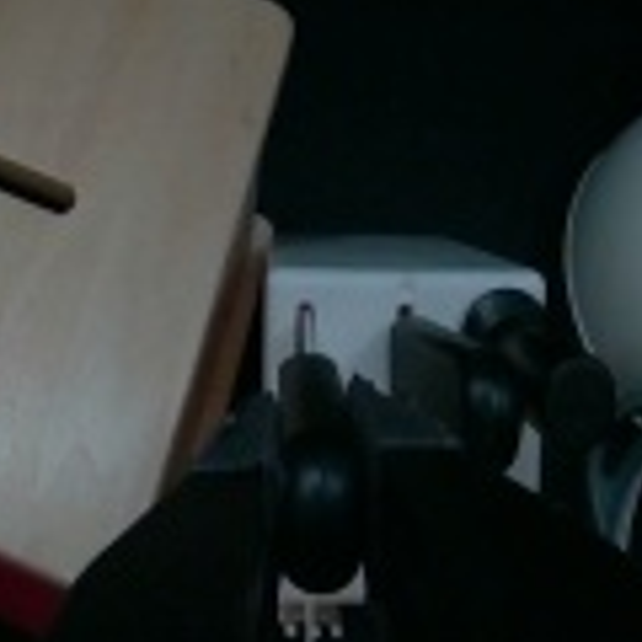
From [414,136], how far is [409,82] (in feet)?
0.08

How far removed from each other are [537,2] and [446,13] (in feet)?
0.16

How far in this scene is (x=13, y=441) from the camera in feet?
0.70

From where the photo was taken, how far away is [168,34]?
0.26 meters

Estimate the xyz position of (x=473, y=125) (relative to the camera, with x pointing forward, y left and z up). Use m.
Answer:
(0.407, -0.072, 0.070)

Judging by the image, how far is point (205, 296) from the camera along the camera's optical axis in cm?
23.4

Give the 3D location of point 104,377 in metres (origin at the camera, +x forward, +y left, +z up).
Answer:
(0.223, 0.058, -0.011)

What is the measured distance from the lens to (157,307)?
0.757ft

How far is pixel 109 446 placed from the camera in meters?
0.22

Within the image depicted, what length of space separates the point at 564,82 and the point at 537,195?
5.3cm

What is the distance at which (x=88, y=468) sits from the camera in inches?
8.46

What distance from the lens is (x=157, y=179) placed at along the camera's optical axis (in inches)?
9.64

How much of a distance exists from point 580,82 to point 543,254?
0.08m

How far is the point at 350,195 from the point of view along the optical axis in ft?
1.27

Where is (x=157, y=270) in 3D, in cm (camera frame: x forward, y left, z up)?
(23.5, 4.6, 1.1)

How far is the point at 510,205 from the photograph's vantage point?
39.4 centimetres
